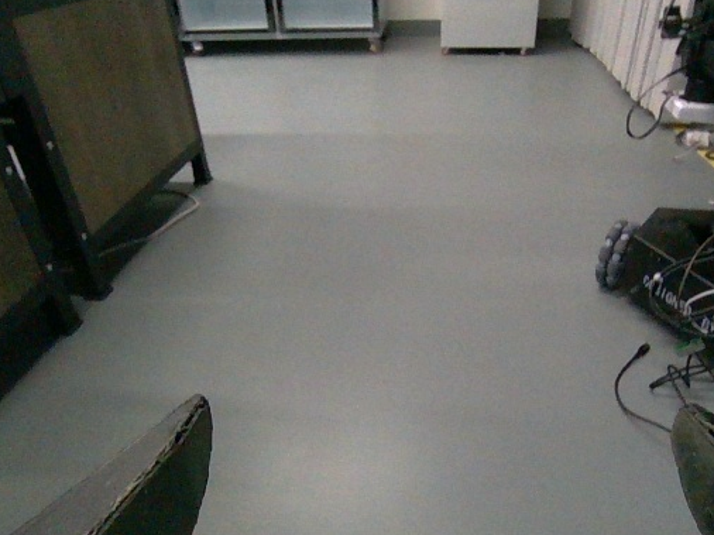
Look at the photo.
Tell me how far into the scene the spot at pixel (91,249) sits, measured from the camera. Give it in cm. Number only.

124.1

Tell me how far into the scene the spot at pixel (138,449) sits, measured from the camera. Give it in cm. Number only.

8.3

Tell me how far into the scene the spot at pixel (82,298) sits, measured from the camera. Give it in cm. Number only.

127.1

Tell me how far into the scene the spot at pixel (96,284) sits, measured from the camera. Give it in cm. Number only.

125.7

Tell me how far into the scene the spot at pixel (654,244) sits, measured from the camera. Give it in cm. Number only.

103.8

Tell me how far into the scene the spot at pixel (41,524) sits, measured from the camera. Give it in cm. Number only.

6.9

